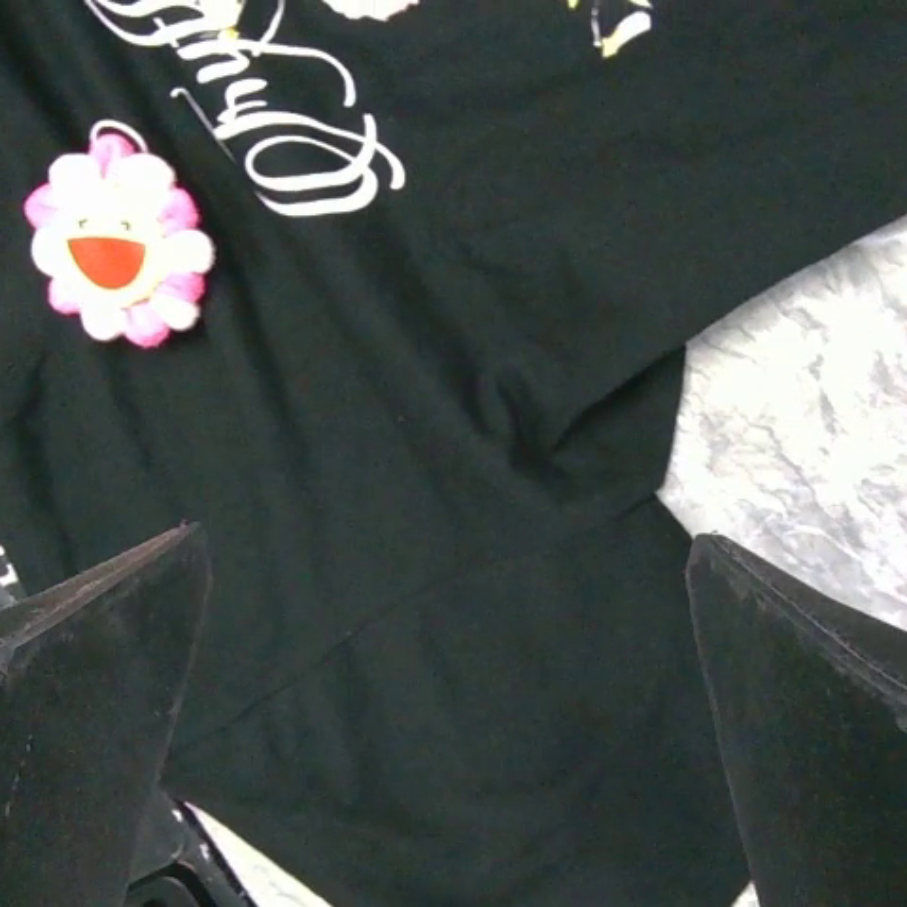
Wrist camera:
Operator: Toward the black garment near (403,416) in the image: is the small pink-red flower-shaped brooch moved up or down?
A) down
B) up
Robot: A)
Operator: In the wrist camera image, does the small pink-red flower-shaped brooch need to be moved right or left to be at the black garment near (403,416)?
A) right
B) left
Robot: A)
Operator: Is the width of the small pink-red flower-shaped brooch too great for fingers that open to 30 mm?
A) Yes
B) No
Robot: A)
